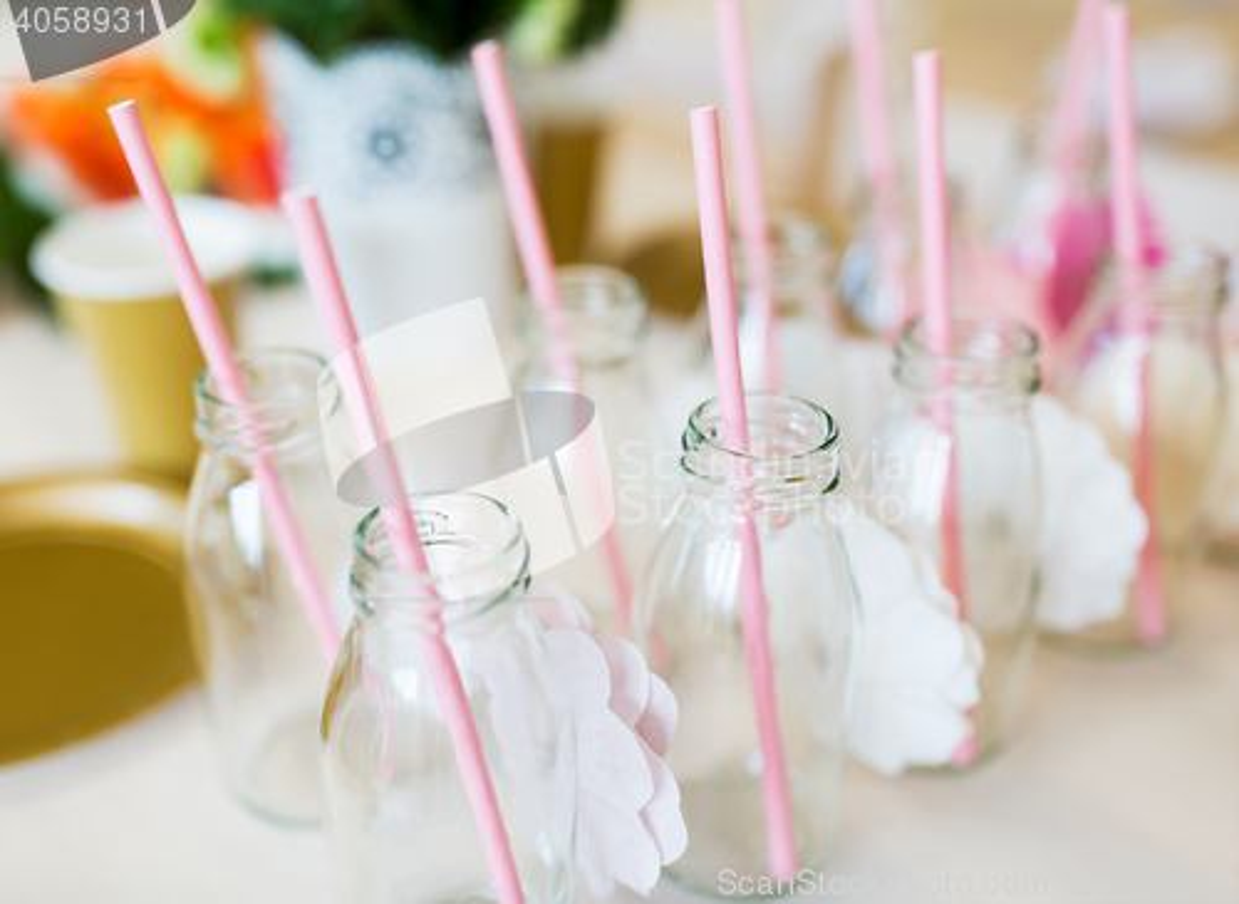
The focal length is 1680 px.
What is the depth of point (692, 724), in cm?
44.5
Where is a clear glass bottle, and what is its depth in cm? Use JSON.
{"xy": [719, 642], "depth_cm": 43.2}
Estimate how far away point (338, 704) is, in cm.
39.6
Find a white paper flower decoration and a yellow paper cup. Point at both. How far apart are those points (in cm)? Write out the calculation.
White paper flower decoration: pixel (615, 751), depth ≈ 40.2 cm
Yellow paper cup: pixel (144, 313), depth ≈ 58.2 cm
Difference in the image plane ≈ 20.3 cm
Depth difference = 58.2 − 40.2 = 18.0 cm
Total distance = √(difference in the image plane² + depth difference²) = √(20.3² + 18.0²) = 27.1 cm
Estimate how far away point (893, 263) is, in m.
0.622
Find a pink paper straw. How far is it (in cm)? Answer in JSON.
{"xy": [737, 442], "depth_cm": 40.1}
